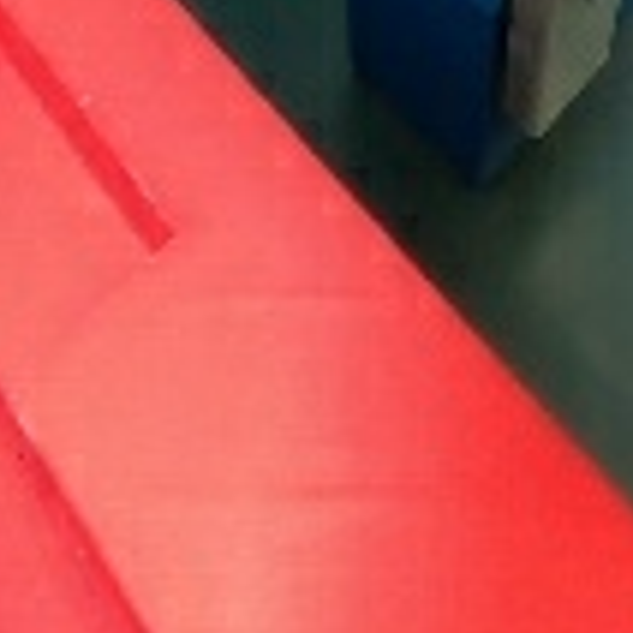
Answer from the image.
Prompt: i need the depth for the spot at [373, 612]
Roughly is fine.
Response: ~7 cm

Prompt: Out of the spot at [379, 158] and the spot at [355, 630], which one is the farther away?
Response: The spot at [379, 158]

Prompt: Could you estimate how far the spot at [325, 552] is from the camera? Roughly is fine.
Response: ~7 cm

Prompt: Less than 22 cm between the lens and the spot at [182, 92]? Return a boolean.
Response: True

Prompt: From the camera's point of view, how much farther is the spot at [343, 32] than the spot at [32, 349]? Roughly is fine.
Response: ~7 cm

